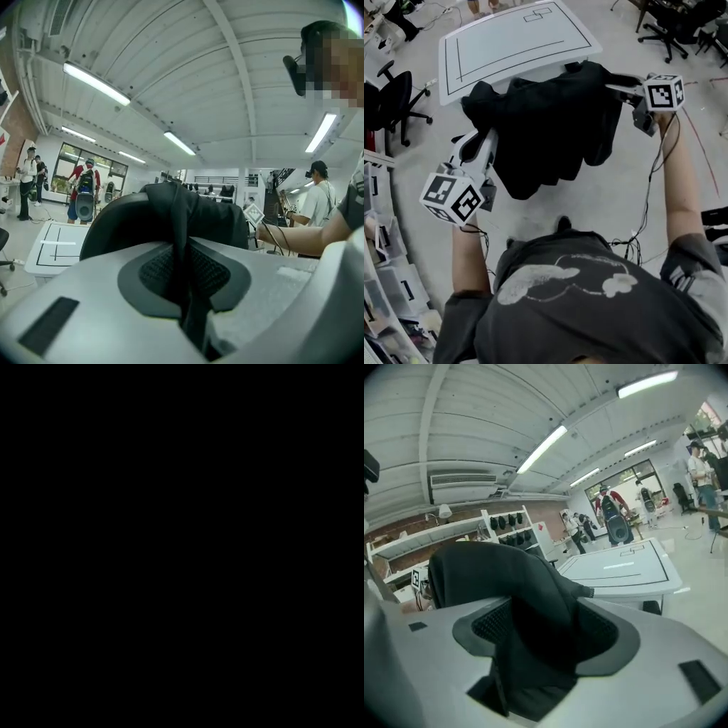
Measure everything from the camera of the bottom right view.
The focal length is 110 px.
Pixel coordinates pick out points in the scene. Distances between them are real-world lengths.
Distance of pixel [574, 472] relative to pixel [544, 507]?
1.71 m
Distance of pixel [545, 462] relative to pixel [621, 474]?
3.67 m
Distance of pixel [485, 467] relative to pixel [488, 469]?
0.07 m
Determine whether pixel [574, 472] is positioned at a distance of less than 2 m from the camera. (Y/N)
N
Depth to pixel [545, 462], please.
2.41 m
Check whether the distance from the camera to pixel [488, 469] is below 0.9 m. (Y/N)
N
